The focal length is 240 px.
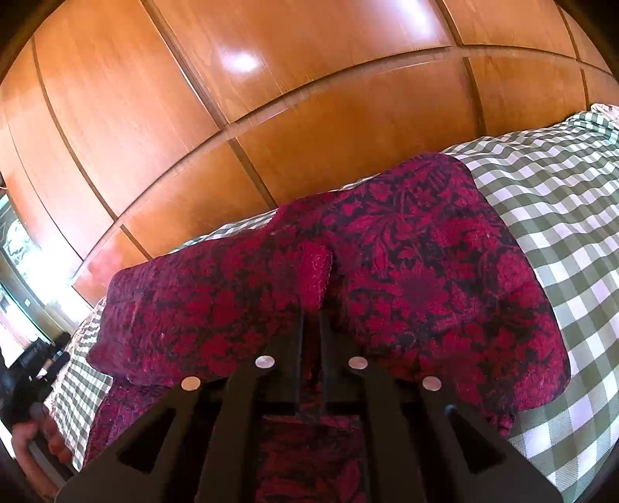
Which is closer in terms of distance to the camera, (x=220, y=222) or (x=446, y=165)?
(x=446, y=165)

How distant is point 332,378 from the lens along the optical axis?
2.77 inches

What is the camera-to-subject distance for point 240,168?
14.75 inches

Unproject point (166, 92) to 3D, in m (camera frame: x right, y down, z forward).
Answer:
(-0.237, -0.277, 0.273)

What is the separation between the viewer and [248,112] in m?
0.308

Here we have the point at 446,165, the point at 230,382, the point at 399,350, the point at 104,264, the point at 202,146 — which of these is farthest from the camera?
the point at 104,264

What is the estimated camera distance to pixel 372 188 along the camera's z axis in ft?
0.466

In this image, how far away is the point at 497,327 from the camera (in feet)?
0.250

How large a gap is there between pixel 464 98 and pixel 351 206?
1.121 feet

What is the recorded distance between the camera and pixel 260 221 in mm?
341

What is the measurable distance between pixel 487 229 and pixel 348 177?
30.1 cm

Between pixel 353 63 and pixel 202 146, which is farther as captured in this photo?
pixel 202 146

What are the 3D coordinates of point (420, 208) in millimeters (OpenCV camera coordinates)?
(65, -29, 127)

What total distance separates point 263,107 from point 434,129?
0.891ft

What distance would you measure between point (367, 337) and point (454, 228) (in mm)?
74

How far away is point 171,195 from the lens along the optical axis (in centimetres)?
40.9

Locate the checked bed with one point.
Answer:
[561,216]

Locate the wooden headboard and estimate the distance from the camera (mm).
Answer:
(271,116), 315 mm

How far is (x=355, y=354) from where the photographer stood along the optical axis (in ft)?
0.266
